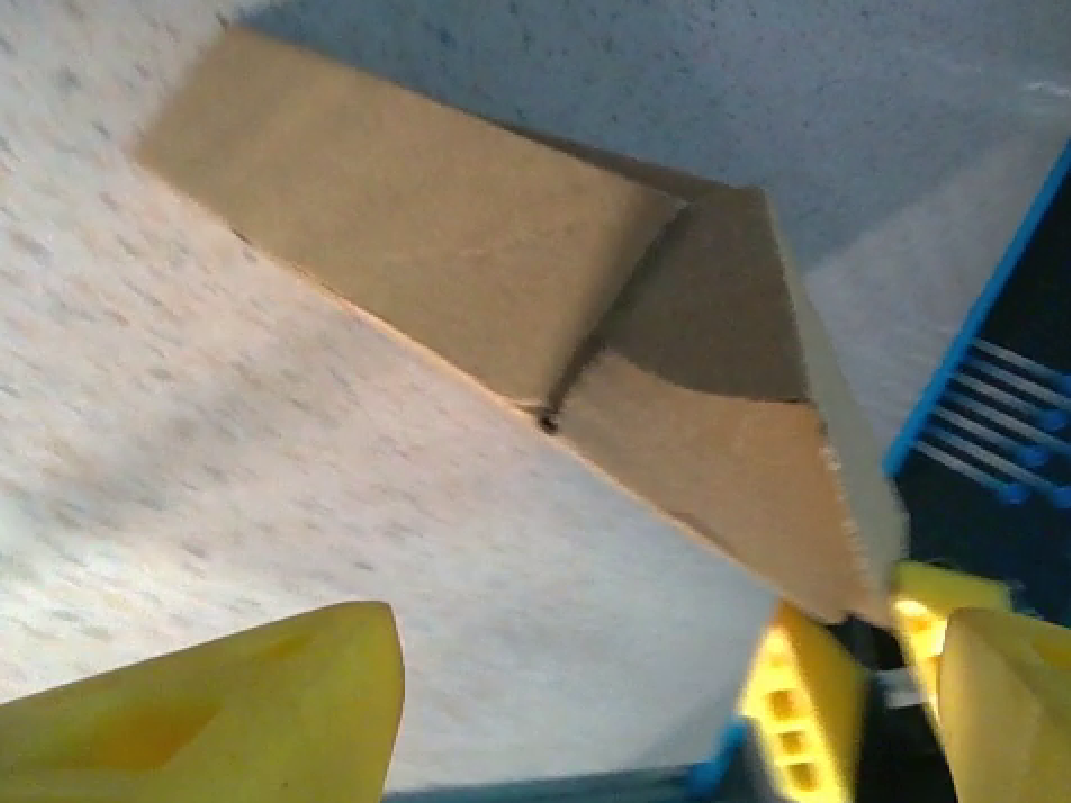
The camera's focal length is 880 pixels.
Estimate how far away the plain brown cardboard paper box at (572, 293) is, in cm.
13.7
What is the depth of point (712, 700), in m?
0.646
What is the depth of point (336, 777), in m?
0.078
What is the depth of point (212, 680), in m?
0.073
